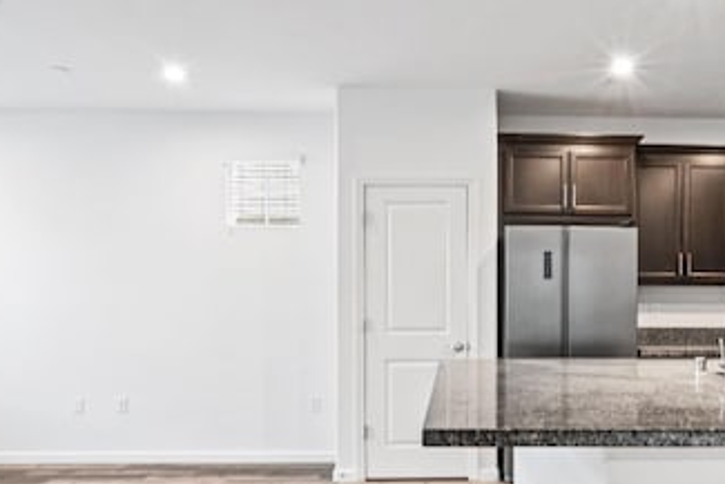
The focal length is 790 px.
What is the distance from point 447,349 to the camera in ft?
16.9

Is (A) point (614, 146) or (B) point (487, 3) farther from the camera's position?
(A) point (614, 146)

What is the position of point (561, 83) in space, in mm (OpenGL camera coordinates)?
(1273, 1011, -4952)

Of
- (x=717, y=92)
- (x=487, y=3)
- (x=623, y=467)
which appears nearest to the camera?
(x=623, y=467)

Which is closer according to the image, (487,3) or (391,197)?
(487,3)

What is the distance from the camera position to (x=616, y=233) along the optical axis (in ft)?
16.3

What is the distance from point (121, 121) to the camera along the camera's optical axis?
6.24m

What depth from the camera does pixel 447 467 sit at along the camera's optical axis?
16.7ft

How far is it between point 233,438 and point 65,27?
3095 mm

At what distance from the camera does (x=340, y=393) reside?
17.0 feet

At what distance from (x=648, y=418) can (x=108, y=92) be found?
193 inches

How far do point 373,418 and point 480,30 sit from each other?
2561mm

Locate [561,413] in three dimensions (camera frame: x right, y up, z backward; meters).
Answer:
(0.44, -0.38, -1.69)

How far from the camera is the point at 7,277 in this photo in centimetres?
624

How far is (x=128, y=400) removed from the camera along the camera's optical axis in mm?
6090

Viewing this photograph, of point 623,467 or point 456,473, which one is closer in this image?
point 623,467

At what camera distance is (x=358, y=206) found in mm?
5206

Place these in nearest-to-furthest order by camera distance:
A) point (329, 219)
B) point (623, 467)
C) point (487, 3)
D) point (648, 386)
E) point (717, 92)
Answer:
1. point (623, 467)
2. point (648, 386)
3. point (487, 3)
4. point (717, 92)
5. point (329, 219)

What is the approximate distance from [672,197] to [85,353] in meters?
4.46

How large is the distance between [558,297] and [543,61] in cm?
148

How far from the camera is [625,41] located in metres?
4.08

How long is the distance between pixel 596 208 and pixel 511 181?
62 cm

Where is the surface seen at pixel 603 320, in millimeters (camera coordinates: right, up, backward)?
(1550, -502, -4914)
